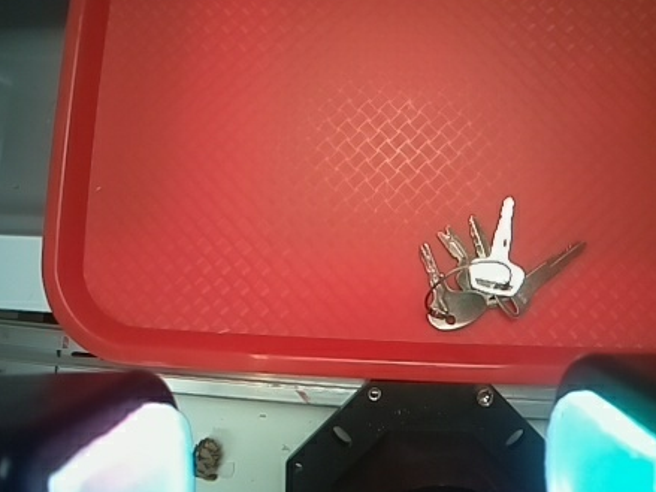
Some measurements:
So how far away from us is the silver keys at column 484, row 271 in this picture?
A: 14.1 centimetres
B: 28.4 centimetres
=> B
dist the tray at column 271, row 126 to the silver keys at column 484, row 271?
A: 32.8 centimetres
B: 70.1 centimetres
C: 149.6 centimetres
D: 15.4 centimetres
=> D
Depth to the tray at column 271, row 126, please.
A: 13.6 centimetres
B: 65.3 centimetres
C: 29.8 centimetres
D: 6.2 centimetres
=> C
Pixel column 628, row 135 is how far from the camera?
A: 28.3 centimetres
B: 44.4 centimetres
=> A
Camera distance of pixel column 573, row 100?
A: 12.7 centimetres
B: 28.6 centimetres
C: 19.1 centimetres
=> B
